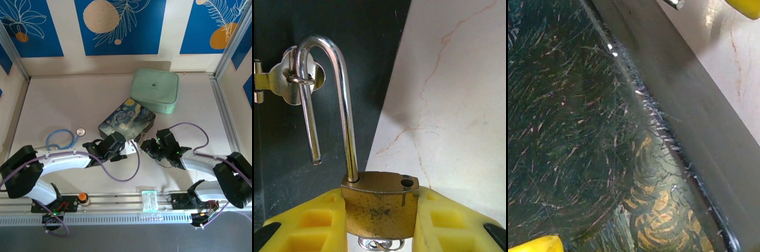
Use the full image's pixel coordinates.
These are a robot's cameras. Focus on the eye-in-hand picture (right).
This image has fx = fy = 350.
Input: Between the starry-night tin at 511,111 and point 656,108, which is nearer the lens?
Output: point 656,108
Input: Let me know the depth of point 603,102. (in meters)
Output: 0.090 m
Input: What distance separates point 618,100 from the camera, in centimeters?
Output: 8.8 cm
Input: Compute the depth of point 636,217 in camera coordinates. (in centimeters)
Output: 8.4 cm
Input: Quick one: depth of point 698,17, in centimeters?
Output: 17.2 cm
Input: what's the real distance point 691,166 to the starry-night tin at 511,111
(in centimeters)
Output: 6.0 cm
